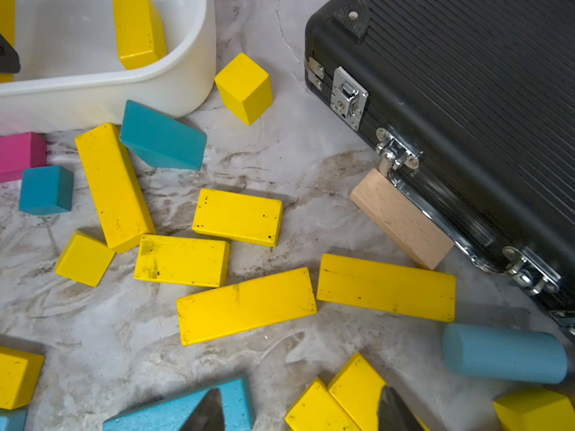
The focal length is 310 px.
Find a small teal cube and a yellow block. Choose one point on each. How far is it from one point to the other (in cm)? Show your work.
Small teal cube: at (48, 183), depth ≈ 22.7 cm
Yellow block: at (121, 204), depth ≈ 22.1 cm
Difference in the image plane ≈ 6.0 cm
Depth difference = 22.7 - 22.1 = 0.6 cm
Total distance = √(difference in the image plane² + depth difference²) = √(6.0² + 0.6²) = 6.0 cm
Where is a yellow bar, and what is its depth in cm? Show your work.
Location: (221, 312)
Edge pixels: (179, 322), (312, 289)
Size in the image = √((312 - 179)² + (322 - 289)²) = 137 px
True size ≈ 9.0 cm
Depth = focal length × true size / size in the image = 310 × 9.0 / 137 = 20.4 cm
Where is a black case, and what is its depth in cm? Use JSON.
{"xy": [540, 88], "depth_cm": 18.2}
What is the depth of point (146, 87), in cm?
20.0
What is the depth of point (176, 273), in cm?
21.0
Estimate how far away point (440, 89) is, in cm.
18.3
